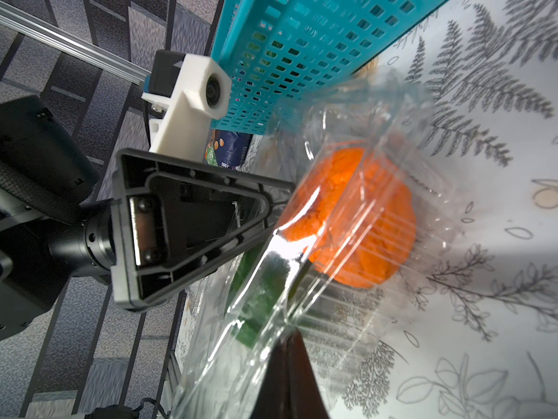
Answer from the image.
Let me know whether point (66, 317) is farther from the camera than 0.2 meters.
yes
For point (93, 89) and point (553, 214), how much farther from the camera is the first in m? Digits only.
0.579
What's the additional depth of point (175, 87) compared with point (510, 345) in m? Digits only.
0.072
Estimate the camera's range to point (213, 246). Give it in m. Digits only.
0.115
